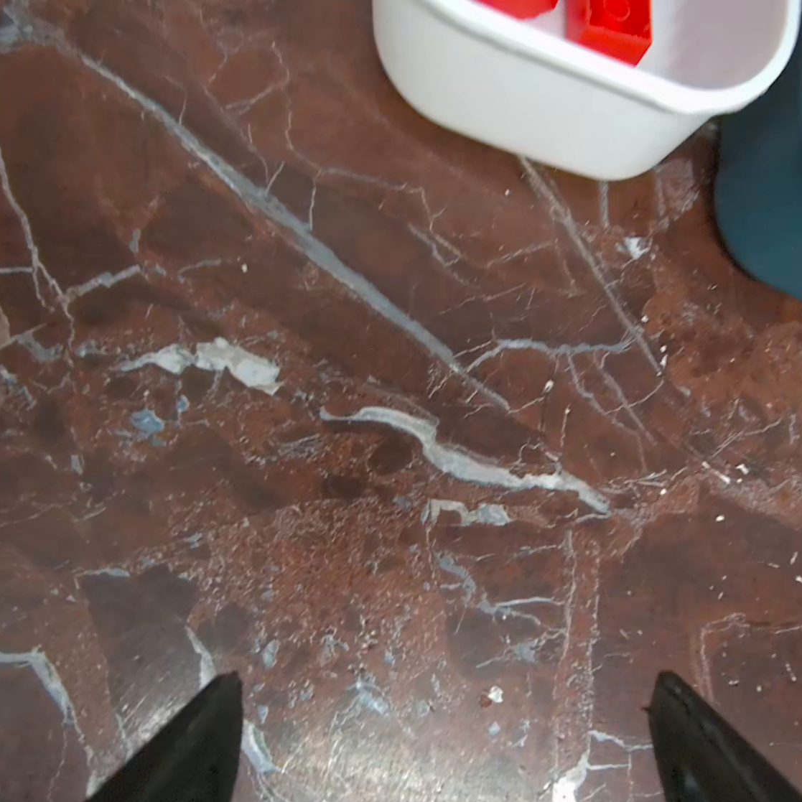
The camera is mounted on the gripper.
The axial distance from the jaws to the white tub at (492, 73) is 14 cm.
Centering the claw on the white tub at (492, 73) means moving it 2 cm to the right and 12 cm up.
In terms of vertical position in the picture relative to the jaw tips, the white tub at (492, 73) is further up.
